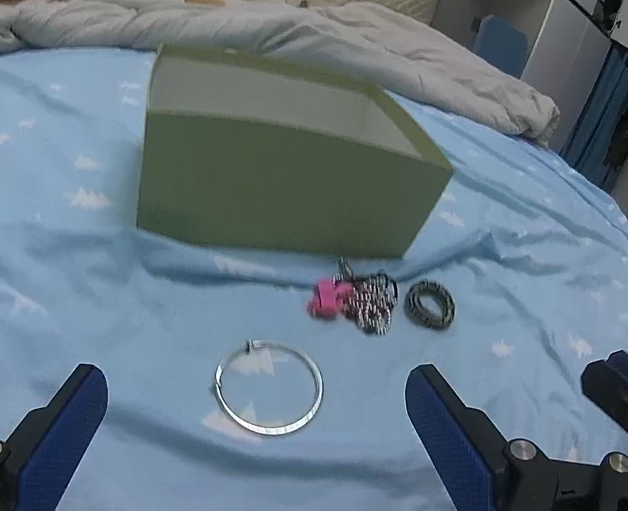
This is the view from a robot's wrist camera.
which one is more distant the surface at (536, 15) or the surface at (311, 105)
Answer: surface at (536, 15)
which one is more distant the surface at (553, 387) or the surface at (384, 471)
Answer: surface at (553, 387)
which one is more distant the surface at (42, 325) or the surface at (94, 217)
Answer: surface at (94, 217)
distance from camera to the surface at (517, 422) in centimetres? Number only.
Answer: 25.9
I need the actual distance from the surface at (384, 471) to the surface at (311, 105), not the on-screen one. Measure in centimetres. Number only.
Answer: 37.1
